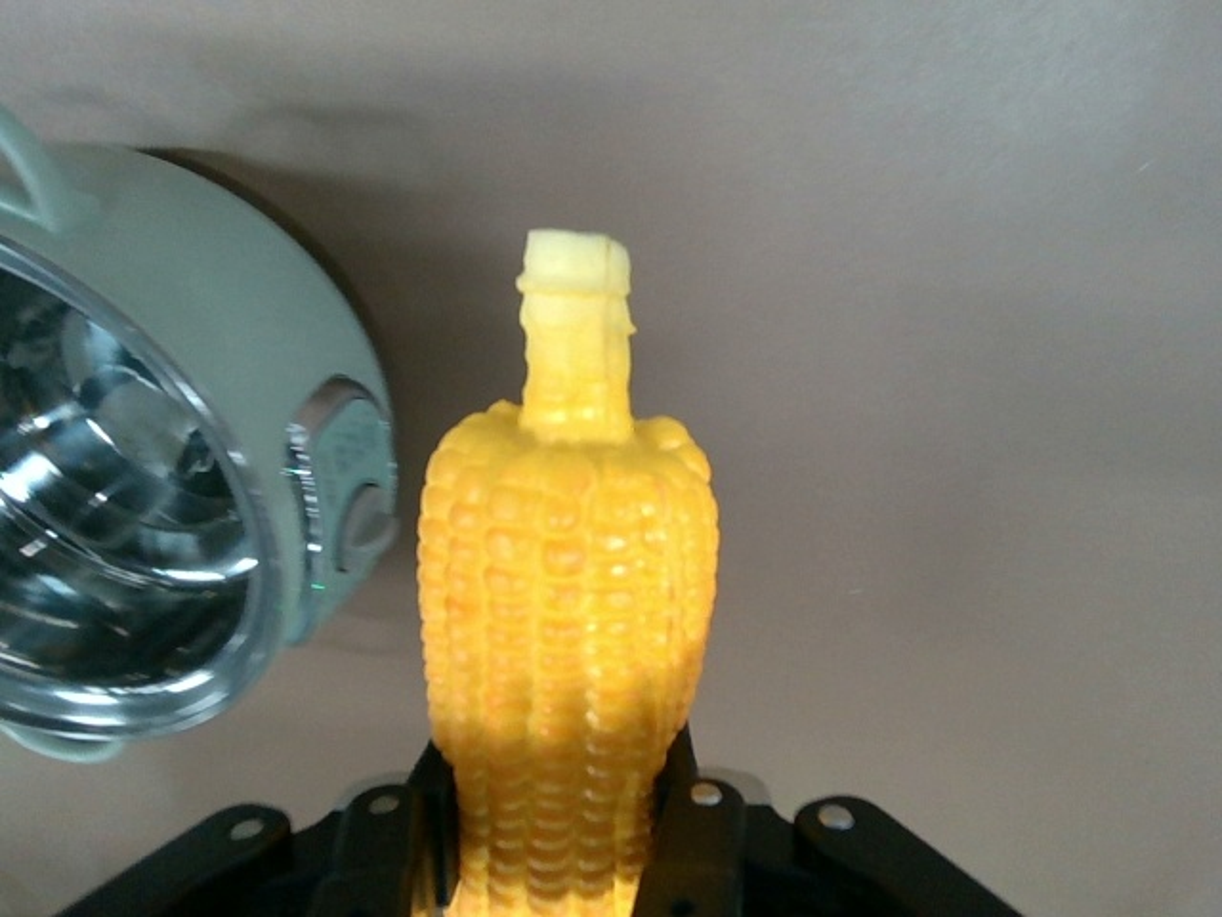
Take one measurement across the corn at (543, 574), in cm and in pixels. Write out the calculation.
Actual size ≈ 4.8 cm
Endpoints: (419, 574), (715, 574)
Apparent size = 715 - 419 = 296 px
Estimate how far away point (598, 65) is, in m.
0.307
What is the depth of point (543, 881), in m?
0.122
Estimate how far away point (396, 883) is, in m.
0.090
